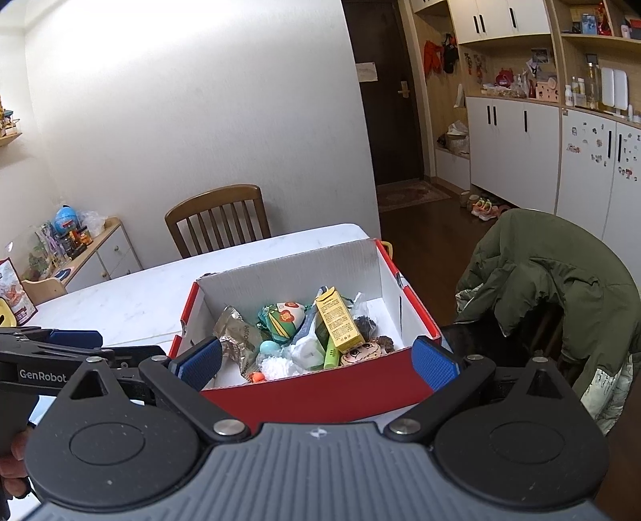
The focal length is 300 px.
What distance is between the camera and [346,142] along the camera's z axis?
1.321 m

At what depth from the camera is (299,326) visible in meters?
0.412

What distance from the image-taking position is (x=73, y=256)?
38.14 inches

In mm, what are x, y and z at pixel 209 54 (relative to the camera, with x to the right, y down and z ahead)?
(-471, -930, 1006)

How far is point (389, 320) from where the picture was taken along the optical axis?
0.433m

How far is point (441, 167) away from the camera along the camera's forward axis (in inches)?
110.32

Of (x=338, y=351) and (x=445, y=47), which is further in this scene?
(x=445, y=47)

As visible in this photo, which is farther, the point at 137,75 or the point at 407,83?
the point at 407,83

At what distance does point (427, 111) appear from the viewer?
2.602 metres

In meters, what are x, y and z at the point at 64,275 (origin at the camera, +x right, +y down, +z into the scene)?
(-0.947, 0.028, 0.826)

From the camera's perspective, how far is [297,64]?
43.42 inches

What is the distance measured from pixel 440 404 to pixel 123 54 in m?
1.603

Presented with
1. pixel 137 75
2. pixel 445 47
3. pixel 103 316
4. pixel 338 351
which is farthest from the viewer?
pixel 445 47

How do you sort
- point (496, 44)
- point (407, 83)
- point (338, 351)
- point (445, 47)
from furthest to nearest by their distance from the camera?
point (407, 83) → point (445, 47) → point (496, 44) → point (338, 351)

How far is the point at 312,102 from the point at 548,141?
1.465 m

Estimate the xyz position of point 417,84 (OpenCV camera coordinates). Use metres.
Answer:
(1.018, -1.871, 2.532)

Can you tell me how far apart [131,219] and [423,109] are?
9.193ft

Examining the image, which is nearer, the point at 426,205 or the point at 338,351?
the point at 338,351

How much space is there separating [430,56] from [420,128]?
0.822 metres

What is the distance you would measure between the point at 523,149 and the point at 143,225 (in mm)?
2381

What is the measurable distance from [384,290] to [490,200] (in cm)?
230.7

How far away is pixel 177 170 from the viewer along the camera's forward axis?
1235 mm

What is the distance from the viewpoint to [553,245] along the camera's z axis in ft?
1.658
